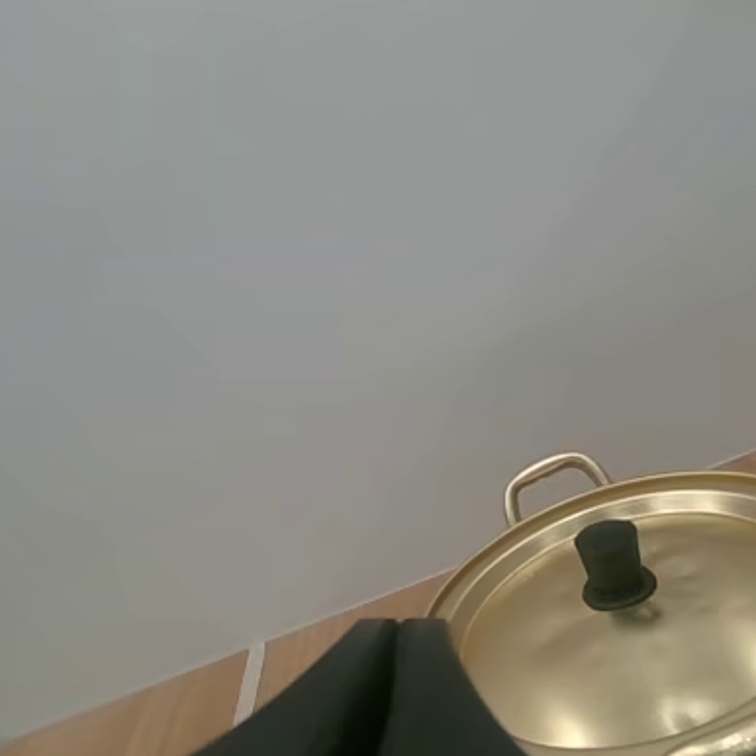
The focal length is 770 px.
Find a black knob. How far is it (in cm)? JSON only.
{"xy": [615, 565], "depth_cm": 26.9}
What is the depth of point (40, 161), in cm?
37.2
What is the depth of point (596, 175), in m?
0.415
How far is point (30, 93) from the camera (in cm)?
35.9
